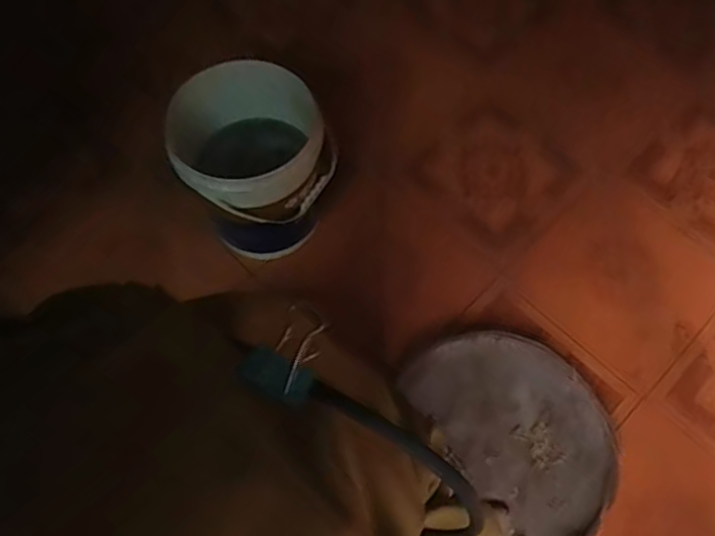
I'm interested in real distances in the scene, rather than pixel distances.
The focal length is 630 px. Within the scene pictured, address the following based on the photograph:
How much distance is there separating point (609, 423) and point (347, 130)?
0.894 meters

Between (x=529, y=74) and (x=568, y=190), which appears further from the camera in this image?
(x=529, y=74)

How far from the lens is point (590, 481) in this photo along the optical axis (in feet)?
3.982

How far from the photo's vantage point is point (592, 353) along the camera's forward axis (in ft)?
4.411

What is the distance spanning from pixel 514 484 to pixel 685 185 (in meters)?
0.868

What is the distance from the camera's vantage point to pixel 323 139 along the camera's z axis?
1252 millimetres

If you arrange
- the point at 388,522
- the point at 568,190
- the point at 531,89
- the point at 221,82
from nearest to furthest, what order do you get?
the point at 388,522, the point at 221,82, the point at 568,190, the point at 531,89

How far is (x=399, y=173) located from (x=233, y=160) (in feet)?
1.280

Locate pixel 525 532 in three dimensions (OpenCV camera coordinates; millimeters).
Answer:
(319, 502, 1185)

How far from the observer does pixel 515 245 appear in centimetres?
144.8

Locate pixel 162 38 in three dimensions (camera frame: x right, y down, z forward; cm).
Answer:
(-33.6, -39.7, 111.4)

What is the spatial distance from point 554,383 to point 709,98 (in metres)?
0.966

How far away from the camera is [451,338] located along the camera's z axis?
1344 millimetres

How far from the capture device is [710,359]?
133.8 centimetres

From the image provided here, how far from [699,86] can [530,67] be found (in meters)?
0.465

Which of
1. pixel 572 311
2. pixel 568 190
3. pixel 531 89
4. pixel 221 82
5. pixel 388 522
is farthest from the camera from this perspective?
pixel 531 89

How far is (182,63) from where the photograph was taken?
4.152 feet

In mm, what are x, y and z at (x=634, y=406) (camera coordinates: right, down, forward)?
(584, 293, 1305)

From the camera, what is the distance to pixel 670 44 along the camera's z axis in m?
1.828

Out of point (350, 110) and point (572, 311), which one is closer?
point (572, 311)

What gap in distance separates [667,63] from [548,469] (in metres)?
1.239

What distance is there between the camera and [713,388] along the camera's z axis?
131.1cm
